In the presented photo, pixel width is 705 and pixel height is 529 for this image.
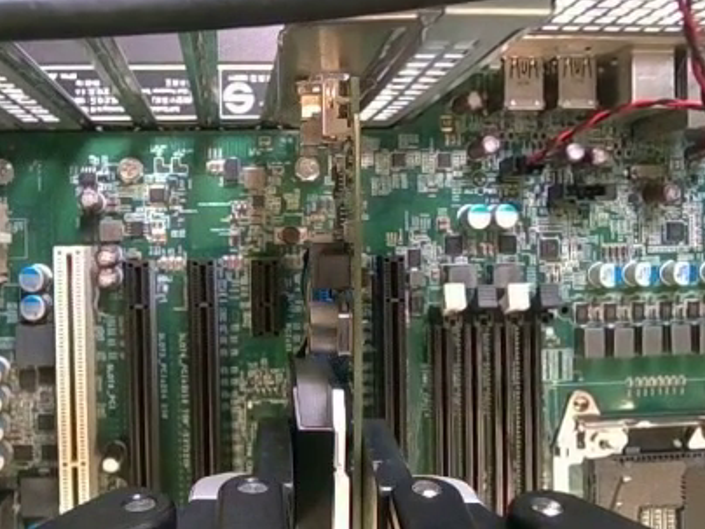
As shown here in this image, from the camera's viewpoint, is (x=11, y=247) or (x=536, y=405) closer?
(x=11, y=247)

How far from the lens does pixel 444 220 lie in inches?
9.36

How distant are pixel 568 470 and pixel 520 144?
0.370 ft

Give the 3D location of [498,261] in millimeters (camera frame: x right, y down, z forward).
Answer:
(49, -1, 241)

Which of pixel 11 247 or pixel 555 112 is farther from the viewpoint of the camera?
pixel 555 112

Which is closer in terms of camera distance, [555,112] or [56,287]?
[56,287]

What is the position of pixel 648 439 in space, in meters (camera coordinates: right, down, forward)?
(0.101, 0.060, 0.250)

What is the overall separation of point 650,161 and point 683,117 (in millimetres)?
30

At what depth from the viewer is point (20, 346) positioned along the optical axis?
0.209m

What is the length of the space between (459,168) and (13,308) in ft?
0.510

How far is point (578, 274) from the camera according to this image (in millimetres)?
246

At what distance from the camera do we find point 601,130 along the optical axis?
245 millimetres

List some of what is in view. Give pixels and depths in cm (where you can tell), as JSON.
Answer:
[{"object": "CPU socket", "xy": [657, 472], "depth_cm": 25.0}, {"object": "green motherboard", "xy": [554, 184], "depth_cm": 24.3}, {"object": "gpu", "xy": [320, 357]}]

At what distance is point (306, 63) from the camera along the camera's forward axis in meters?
0.153

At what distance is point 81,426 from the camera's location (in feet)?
0.671

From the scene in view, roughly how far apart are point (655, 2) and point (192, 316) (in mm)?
157

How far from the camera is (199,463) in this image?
0.720ft

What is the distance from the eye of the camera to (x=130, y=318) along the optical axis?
21.4 cm
